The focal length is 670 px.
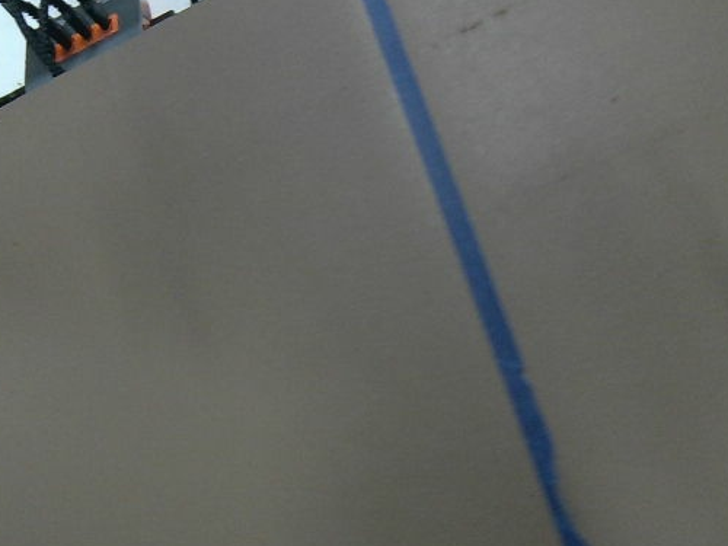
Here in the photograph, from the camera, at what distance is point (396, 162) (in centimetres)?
30.5

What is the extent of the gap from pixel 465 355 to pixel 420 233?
56 millimetres

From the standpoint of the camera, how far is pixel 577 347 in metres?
0.28

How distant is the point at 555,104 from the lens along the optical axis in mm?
293

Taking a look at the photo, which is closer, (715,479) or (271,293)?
(715,479)

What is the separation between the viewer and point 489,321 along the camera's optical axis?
28.5cm

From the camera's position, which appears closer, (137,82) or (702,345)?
(702,345)

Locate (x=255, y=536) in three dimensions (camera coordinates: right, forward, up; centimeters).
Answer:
(-4.7, 29.2, -11.5)

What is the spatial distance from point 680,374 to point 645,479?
0.138 ft

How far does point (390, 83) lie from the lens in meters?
0.31

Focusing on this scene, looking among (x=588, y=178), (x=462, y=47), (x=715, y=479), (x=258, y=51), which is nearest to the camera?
(x=715, y=479)

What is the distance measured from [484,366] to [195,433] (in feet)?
0.44

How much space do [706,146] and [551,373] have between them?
0.11 meters

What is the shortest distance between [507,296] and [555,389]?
0.04m

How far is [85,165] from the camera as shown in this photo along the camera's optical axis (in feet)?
1.12

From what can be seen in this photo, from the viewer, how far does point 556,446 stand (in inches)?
10.67

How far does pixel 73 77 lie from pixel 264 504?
241mm

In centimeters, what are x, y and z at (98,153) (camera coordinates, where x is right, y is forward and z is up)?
(-13.7, 34.2, 6.2)

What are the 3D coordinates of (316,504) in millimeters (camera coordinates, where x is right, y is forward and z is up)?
(-20, 288, -99)

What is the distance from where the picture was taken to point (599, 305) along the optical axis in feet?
0.90

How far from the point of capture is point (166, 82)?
339mm

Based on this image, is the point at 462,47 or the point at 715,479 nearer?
the point at 715,479

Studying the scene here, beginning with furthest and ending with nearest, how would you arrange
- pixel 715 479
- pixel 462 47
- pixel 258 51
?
pixel 258 51, pixel 462 47, pixel 715 479
